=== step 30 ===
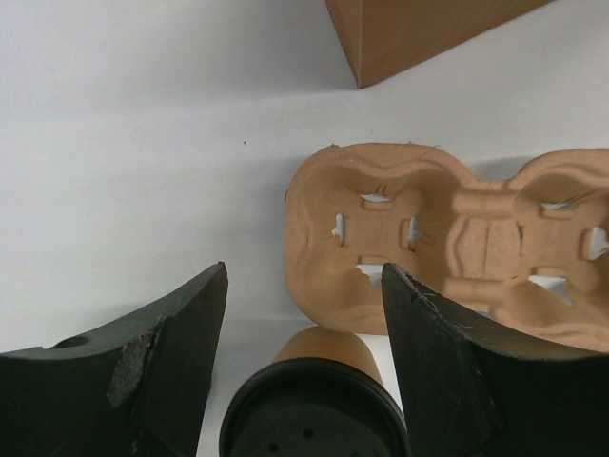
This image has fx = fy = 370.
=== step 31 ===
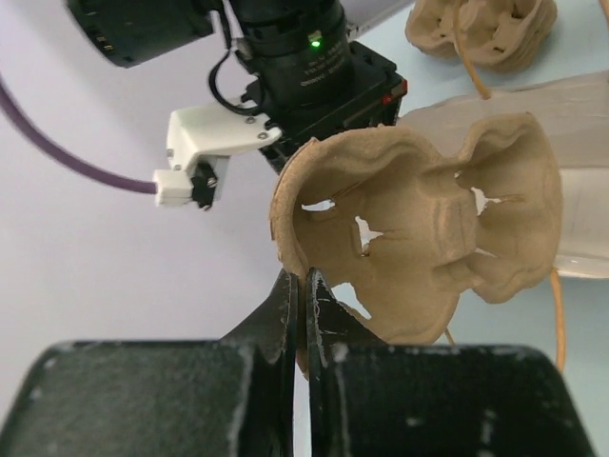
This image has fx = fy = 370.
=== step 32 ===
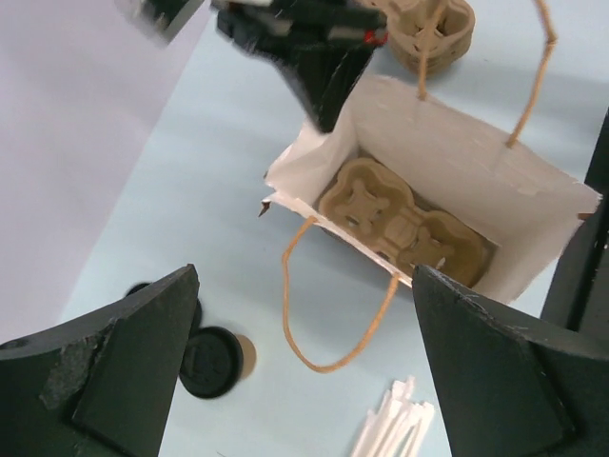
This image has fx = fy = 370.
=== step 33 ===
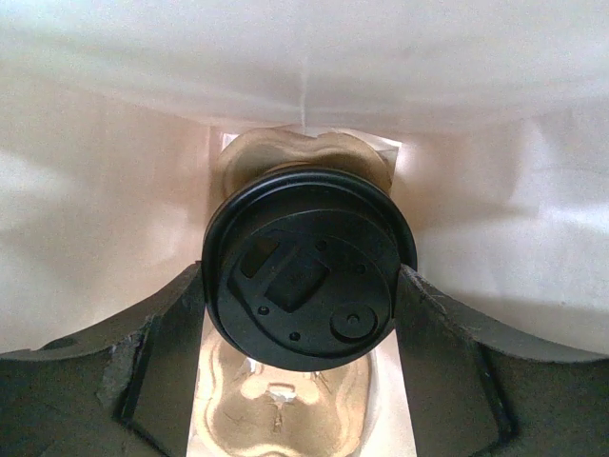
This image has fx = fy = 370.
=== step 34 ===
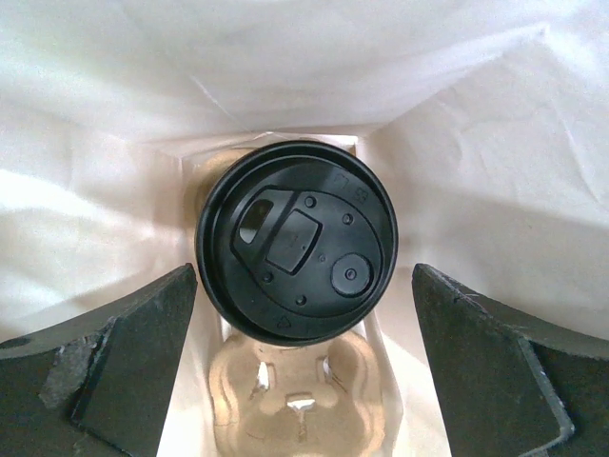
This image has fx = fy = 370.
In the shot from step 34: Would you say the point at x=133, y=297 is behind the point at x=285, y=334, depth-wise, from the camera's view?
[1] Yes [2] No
[2]
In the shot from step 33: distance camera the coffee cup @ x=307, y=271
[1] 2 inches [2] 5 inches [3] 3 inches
[2]
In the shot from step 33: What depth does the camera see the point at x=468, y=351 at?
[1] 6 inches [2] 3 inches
[2]
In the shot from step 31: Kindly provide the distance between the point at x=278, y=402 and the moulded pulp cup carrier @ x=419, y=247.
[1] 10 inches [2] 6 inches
[2]
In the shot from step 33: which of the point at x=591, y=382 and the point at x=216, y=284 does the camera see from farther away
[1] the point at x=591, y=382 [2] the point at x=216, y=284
[2]
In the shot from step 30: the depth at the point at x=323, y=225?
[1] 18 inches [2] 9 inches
[2]
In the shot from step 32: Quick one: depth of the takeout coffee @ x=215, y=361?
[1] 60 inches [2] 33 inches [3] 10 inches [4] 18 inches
[4]
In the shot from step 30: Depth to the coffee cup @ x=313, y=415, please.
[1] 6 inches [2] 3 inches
[1]
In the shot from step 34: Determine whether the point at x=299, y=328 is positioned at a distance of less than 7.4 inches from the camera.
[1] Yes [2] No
[1]
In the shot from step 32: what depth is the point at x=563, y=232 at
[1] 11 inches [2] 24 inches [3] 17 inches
[1]
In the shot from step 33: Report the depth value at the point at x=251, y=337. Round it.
5 inches
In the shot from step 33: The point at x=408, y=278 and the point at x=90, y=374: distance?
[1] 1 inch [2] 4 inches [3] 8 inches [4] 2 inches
[2]
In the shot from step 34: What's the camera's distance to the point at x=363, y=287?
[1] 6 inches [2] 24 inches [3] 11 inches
[1]
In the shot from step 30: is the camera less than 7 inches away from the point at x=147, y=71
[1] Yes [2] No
[2]
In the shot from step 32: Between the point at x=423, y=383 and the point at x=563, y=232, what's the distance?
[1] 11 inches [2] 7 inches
[1]
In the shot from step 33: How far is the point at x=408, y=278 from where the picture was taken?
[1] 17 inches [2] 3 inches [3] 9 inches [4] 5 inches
[4]
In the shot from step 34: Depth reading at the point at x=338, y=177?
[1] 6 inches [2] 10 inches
[1]
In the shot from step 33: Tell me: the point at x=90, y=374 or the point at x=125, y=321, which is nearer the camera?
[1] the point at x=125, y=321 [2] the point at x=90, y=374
[2]
